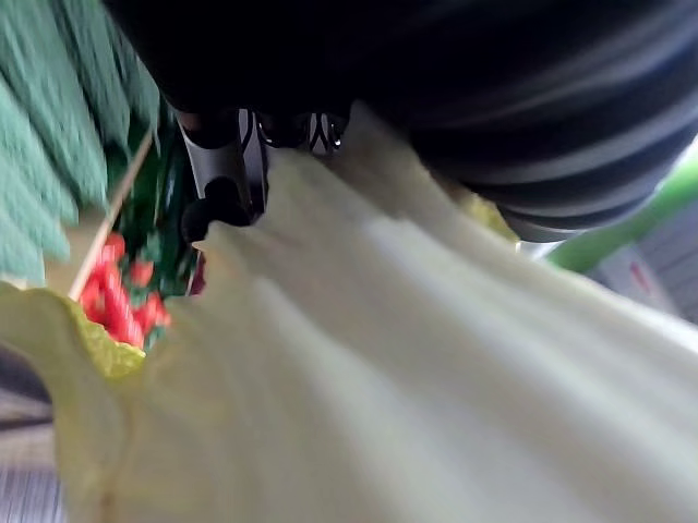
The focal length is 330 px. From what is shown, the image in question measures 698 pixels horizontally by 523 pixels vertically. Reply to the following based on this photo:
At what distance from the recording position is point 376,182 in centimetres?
7.5

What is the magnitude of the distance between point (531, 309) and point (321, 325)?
0.04 metres

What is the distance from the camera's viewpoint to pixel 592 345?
0.201ft

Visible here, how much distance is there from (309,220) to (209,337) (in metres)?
0.03

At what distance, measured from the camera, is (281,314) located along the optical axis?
63 millimetres

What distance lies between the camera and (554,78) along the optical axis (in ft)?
0.13

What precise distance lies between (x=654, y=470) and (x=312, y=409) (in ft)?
0.18

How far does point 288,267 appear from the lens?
0.07 m

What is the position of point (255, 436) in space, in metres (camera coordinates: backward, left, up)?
(-0.054, 0.017, -0.027)

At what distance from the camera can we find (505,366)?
57 mm

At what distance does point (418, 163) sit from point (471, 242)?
0.81 inches

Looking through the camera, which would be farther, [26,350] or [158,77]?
[158,77]

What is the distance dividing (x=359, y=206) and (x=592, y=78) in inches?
1.74

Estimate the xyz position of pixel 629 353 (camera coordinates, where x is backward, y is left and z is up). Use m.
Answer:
(-0.061, -0.051, -0.015)

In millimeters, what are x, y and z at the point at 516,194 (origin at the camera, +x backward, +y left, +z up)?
(-65, -32, 16)

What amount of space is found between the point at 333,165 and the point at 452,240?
0.03m

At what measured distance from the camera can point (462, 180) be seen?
67 millimetres

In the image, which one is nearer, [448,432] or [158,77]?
[448,432]

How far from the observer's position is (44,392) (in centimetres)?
9.0

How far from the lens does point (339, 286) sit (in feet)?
0.21

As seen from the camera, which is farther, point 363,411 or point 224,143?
point 224,143
